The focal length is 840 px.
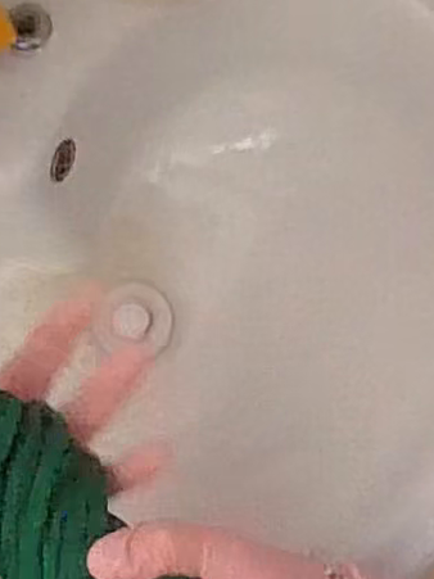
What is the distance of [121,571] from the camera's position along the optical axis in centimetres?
30.9

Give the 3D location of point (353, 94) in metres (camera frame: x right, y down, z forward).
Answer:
(0.084, -0.119, 0.542)

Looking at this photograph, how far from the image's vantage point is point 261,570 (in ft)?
1.071

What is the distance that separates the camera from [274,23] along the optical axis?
541 millimetres

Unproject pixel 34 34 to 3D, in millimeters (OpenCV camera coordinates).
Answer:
(-114, -155, 533)

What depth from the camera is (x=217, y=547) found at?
321 millimetres

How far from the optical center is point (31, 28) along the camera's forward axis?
532mm

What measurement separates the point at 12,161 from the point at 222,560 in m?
0.326

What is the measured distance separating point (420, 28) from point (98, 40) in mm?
196

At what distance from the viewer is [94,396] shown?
373 mm

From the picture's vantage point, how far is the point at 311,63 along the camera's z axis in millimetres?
544

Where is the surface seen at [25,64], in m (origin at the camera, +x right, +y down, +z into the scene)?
(-0.120, -0.138, 0.536)

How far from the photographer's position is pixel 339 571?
354 mm

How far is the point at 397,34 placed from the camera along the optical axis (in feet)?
1.718
